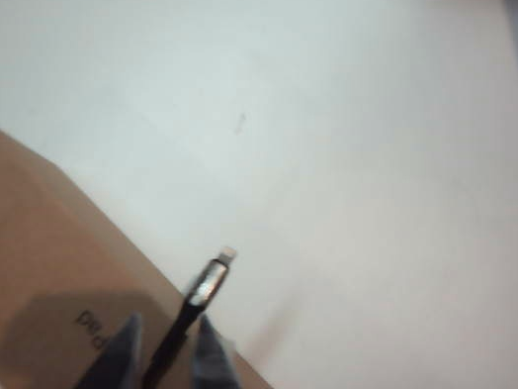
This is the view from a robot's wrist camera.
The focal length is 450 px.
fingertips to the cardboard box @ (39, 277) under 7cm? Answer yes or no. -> no
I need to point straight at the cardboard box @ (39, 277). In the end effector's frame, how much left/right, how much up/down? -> left: 6.5cm / down: 5.9cm
